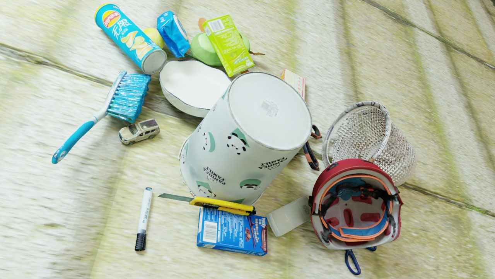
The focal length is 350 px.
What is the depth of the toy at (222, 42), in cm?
102.3
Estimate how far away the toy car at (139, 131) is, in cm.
79.5
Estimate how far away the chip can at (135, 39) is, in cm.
86.6
